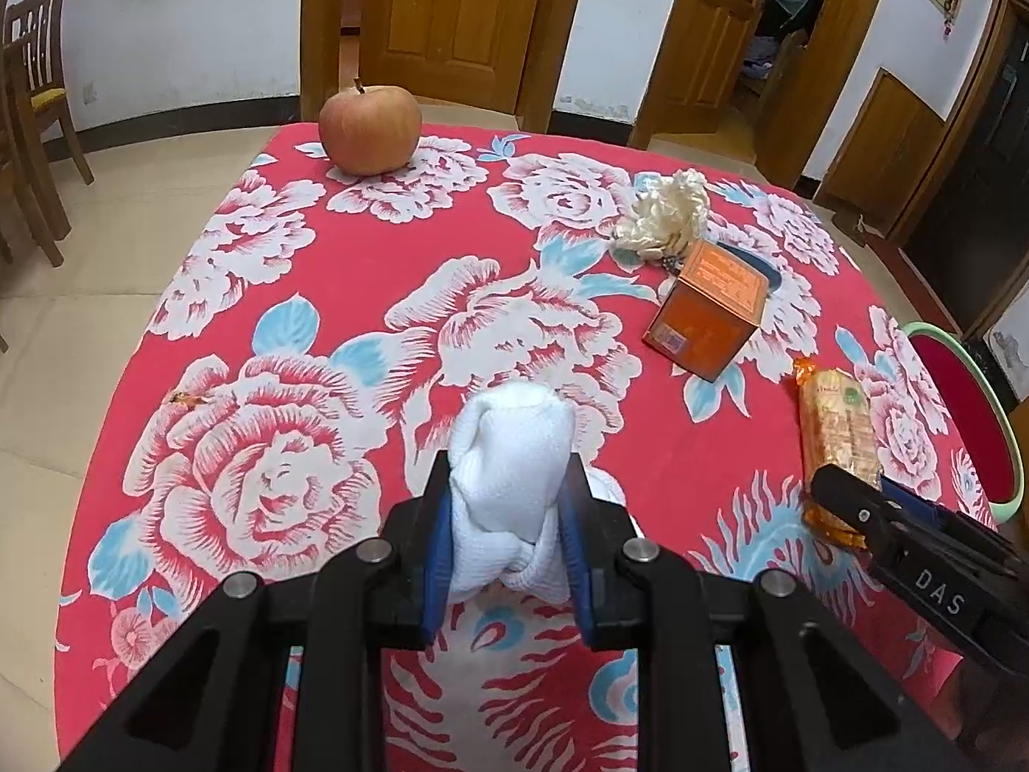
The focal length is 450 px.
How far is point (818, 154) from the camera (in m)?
1.760
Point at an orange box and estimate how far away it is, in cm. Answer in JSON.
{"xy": [709, 315], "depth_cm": 19.1}
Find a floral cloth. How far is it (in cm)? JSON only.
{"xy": [304, 365], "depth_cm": 17.9}
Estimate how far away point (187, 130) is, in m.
1.367
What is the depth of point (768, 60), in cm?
268.2
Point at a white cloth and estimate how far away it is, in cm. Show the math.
Position in the image: (513, 432)
Endpoints: (450, 491), (556, 492)
Apparent size = sqrt((556 - 450)^2 + (492 - 491)^2) = 106 px
Real size ≈ 2.4 cm
Depth = focal length * real size / apparent size = 450 * 2.4 / 106 = 10.2 cm
